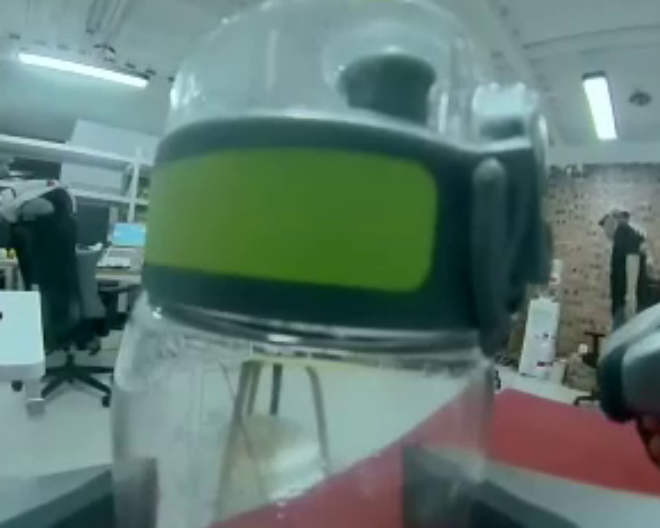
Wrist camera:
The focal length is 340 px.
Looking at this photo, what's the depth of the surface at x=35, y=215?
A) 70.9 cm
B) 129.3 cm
B

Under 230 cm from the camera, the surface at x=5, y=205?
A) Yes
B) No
A

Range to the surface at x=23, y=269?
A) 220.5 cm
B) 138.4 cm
B

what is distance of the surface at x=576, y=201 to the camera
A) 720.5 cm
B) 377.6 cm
B

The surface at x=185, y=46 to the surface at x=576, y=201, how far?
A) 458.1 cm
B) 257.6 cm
A

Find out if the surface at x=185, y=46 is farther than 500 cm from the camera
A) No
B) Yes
A

